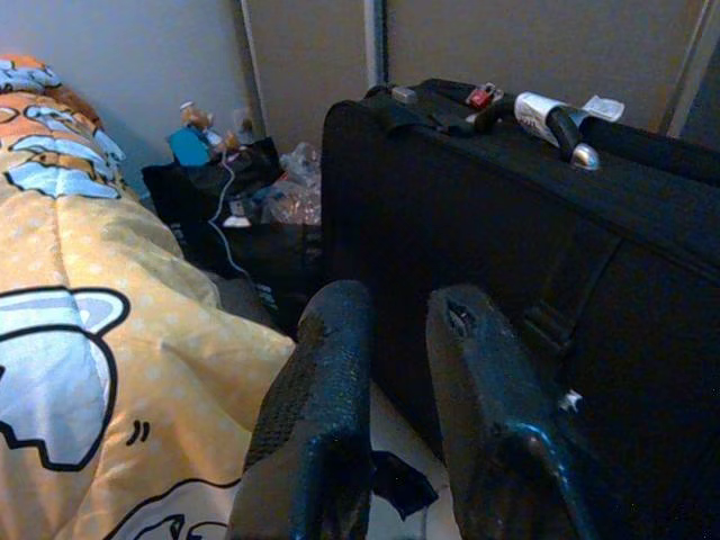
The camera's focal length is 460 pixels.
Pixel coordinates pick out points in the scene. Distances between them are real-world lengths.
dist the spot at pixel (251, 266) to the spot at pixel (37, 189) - 550mm
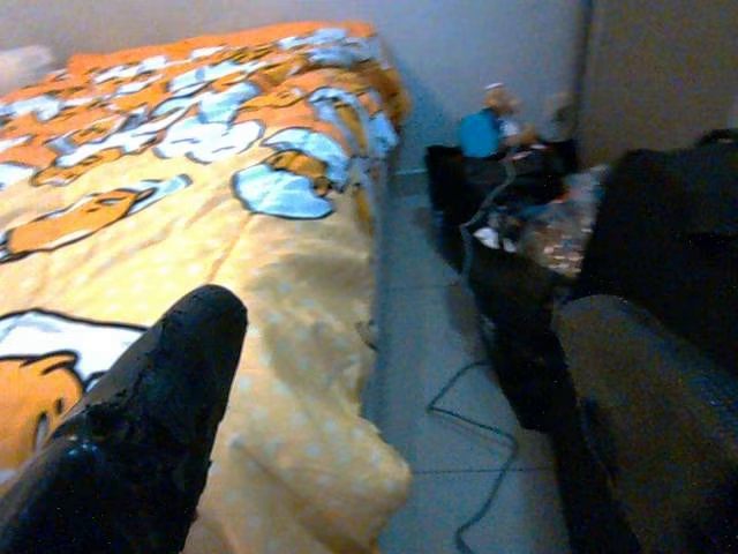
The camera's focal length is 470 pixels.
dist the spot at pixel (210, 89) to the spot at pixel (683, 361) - 928mm
